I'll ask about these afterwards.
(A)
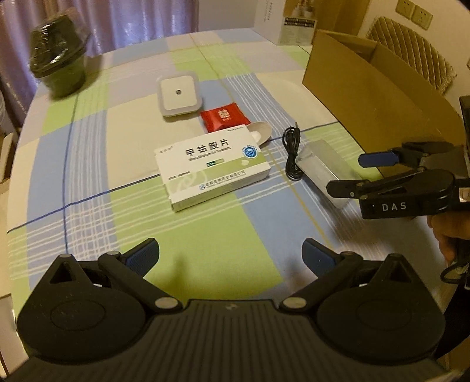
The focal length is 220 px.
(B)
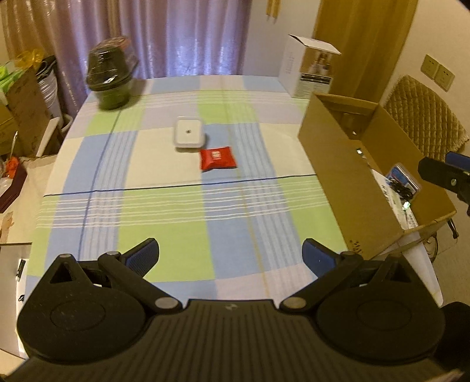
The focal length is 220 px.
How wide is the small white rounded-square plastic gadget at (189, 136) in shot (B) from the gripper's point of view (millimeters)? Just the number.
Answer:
59
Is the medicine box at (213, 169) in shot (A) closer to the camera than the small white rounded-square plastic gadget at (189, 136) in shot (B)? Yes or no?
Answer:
yes
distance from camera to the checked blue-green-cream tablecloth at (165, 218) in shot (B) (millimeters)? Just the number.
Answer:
347
